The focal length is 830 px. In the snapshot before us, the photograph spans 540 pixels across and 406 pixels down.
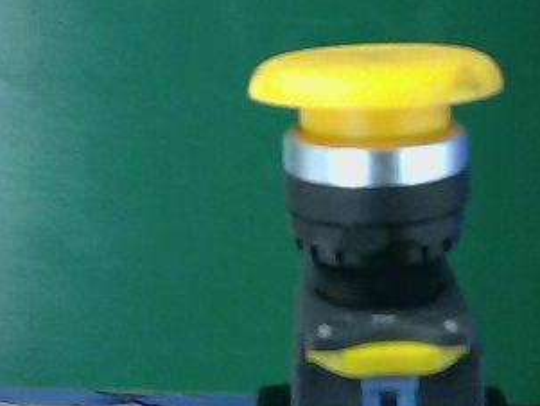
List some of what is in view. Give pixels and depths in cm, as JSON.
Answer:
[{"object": "green belt", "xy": [11, 175], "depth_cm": 27.3}, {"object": "yellow button", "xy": [374, 79], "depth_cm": 12.2}]

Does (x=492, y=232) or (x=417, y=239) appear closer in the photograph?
(x=417, y=239)

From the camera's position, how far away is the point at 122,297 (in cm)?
28.3

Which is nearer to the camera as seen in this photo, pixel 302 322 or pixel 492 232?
pixel 302 322

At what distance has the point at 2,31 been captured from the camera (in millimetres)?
259

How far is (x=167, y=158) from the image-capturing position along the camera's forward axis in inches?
10.61

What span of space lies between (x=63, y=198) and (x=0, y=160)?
0.023 metres

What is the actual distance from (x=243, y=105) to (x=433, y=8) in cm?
6.7

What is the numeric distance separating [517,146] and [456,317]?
149 mm

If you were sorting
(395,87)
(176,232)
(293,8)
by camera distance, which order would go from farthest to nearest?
(176,232)
(293,8)
(395,87)

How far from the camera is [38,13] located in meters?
0.257

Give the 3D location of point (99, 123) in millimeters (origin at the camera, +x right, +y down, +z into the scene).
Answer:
(-54, -26, 267)

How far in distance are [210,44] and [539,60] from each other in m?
0.103

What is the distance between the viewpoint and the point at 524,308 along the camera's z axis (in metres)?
0.279

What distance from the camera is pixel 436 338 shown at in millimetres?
126

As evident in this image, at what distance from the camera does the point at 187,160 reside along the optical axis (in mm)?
269

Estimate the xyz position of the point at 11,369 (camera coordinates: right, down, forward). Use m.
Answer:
(-0.087, 0.056, 0.292)

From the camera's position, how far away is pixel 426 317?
0.417 ft
